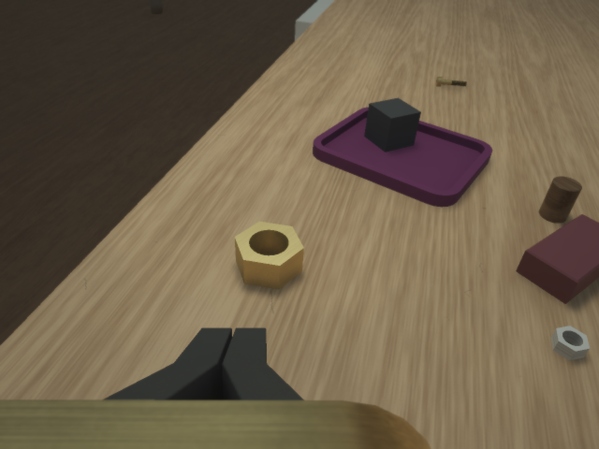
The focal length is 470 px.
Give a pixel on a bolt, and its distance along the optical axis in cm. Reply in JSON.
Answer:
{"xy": [449, 82], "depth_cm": 56.1}

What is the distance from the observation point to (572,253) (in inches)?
11.84

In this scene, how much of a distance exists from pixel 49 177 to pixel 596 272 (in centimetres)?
152.5

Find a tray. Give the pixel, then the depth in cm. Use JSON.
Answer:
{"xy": [409, 167], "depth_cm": 40.8}

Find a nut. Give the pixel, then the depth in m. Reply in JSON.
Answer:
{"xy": [269, 266], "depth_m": 0.280}

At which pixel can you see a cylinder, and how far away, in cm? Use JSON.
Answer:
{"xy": [560, 199], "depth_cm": 34.7}

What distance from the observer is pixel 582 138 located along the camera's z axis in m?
0.475

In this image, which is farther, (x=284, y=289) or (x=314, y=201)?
(x=314, y=201)

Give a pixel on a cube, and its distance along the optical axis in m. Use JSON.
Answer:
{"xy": [391, 124], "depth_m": 0.412}

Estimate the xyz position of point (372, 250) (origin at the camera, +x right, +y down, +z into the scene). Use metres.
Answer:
(0.050, 0.018, 0.325)

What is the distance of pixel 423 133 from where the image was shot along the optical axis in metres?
0.461

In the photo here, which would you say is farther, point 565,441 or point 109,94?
point 109,94

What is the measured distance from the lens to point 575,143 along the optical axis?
466 mm

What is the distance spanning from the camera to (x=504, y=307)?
0.947ft

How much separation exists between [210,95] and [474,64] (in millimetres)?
1535

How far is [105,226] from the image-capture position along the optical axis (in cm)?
128.9

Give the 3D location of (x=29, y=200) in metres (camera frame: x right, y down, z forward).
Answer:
(-0.782, -0.069, 1.366)

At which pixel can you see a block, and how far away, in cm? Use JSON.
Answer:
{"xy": [564, 259], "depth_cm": 29.5}

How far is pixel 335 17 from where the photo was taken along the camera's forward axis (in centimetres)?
78.9

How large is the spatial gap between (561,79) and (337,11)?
39.0cm

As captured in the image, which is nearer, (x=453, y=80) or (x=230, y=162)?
(x=230, y=162)

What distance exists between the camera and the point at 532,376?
0.250 metres

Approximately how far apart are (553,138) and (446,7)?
51.4 centimetres
